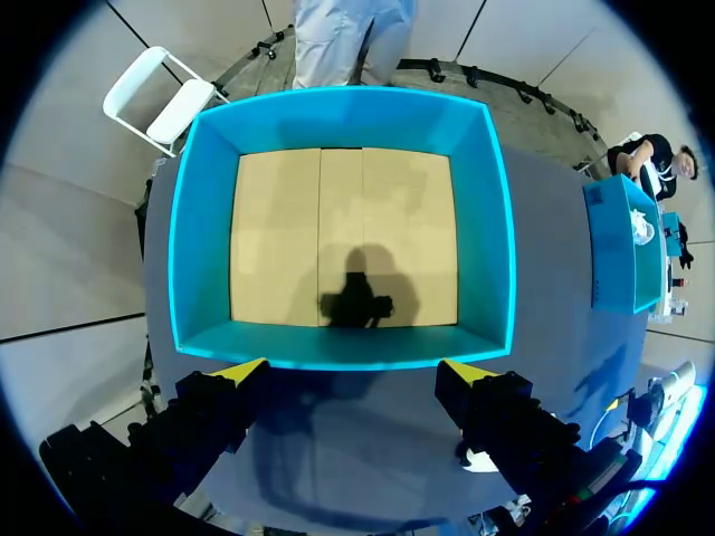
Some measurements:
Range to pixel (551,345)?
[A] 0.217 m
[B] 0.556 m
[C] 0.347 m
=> C
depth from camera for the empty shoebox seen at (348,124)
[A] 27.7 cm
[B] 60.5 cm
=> A
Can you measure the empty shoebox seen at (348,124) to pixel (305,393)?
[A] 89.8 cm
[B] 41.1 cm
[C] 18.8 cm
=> B
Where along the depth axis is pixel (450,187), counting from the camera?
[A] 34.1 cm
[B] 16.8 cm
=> A
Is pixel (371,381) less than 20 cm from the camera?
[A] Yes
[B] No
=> B
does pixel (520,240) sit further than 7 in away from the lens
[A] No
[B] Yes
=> B
